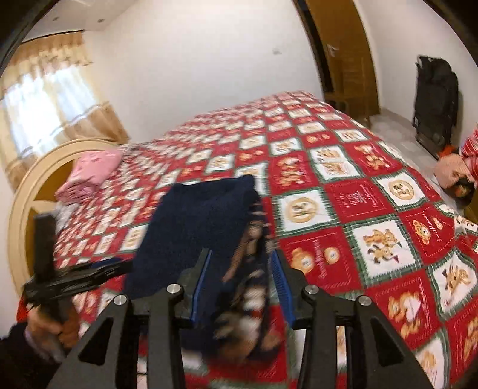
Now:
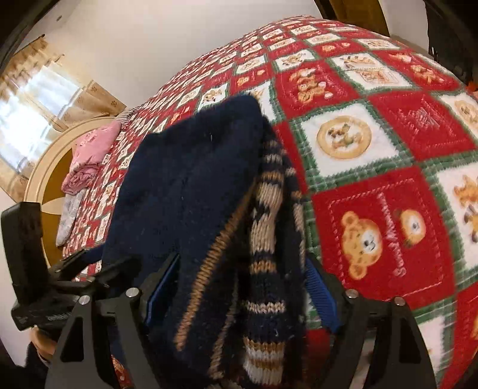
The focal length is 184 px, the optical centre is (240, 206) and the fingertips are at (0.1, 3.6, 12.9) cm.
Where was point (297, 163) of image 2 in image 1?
[272, 221]
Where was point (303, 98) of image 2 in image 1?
[283, 182]
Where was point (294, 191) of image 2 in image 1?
[267, 234]
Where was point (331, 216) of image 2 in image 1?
[287, 250]
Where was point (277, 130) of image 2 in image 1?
[263, 202]
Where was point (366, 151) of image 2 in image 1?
[312, 218]
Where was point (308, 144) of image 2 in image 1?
[279, 213]
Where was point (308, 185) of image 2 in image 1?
[276, 234]
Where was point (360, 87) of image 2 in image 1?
[321, 177]
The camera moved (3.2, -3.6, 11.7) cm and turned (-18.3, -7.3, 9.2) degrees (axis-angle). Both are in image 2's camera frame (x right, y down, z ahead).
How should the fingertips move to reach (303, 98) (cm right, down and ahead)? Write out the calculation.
Match in image 1: (283, 182)
Lens distortion: too large to triangulate
Depth: about 18.7 cm
Right of the camera: about 7.6 cm
Down from the camera: about -13.0 cm
Offset = (right, down, depth) - fingertips = (7.6, -13.0, 18.7) - (0.1, 3.6, 12.9) = (7.5, -16.6, 5.8) cm
Between the fingers? no
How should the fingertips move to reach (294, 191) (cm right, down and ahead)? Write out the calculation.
Match in image 1: (267, 234)
Lens distortion: too large to triangulate
Depth: about 12.2 cm
Right of the camera = (x - centre x) * depth / focal length = (294 - 240) * 12.2 / 184 = 3.6 cm
Down from the camera = (y - centre y) * depth / focal length = (191 - 206) * 12.2 / 184 = -1.0 cm
Offset = (right, down, depth) - fingertips = (3.6, -1.0, 12.2) - (0.1, 3.6, 12.9) = (3.5, -4.6, -0.7) cm
Between the fingers? no
